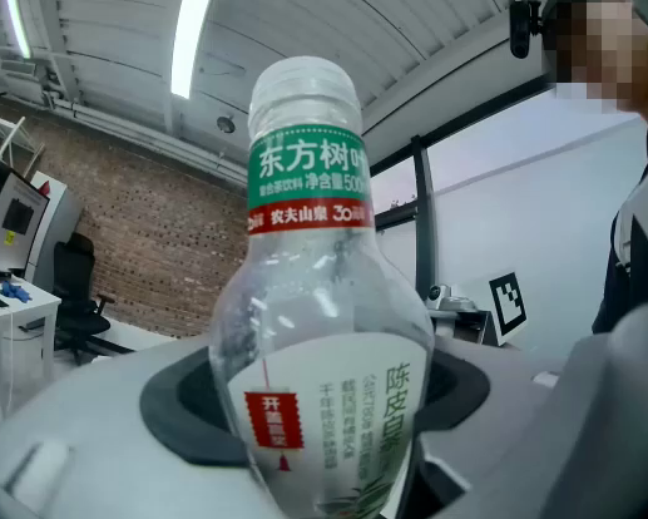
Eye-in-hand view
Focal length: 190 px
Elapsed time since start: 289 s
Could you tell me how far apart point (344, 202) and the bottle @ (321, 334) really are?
0.05 m
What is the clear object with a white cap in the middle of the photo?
A plastic bottle
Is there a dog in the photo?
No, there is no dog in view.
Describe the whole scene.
A clear plastic bottle with Chinese labels stands upright close to the camera, with pale grey and black gripper parts around it. Behind it is an indoor workspace with a brick wall, a black office chair, a white desk and bright ceiling lights. A person stands at the right edge with their face pixelated.
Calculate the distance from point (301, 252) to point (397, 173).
1.83 m
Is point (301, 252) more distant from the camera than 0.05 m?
yep
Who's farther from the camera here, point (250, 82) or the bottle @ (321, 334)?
point (250, 82)
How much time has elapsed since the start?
289 seconds
